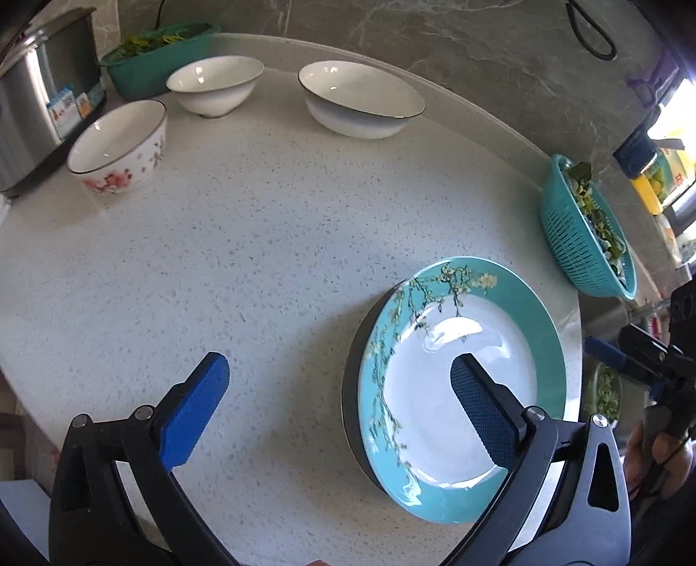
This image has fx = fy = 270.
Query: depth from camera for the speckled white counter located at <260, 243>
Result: roughly 22.6 centimeters
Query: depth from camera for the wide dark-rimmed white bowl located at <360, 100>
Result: roughly 32.0 centimeters
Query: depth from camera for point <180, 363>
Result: roughly 16.8 centimeters
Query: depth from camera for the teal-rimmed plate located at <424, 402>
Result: roughly 18.2 centimeters
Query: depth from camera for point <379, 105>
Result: roughly 31.8 centimeters
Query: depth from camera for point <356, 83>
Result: roughly 31.0 centimeters
